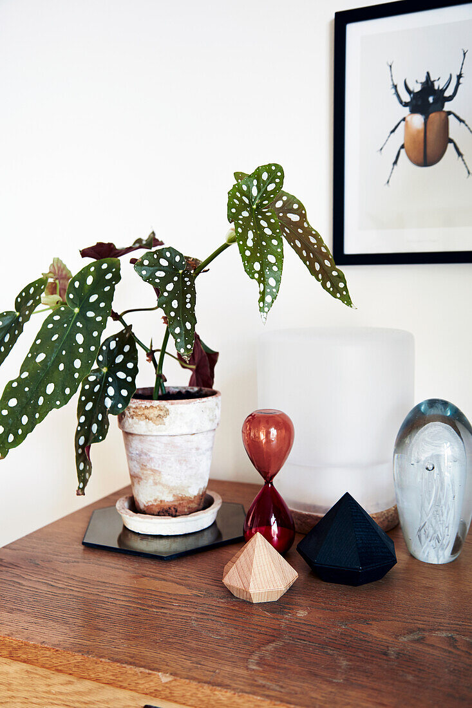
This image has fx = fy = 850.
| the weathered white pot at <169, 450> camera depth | 0.879 m |
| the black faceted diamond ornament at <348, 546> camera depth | 0.789 m |
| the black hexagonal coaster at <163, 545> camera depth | 0.876 m |
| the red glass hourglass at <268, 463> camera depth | 0.853 m |
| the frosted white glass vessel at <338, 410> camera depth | 0.886 m |
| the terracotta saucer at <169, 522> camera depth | 0.892 m |
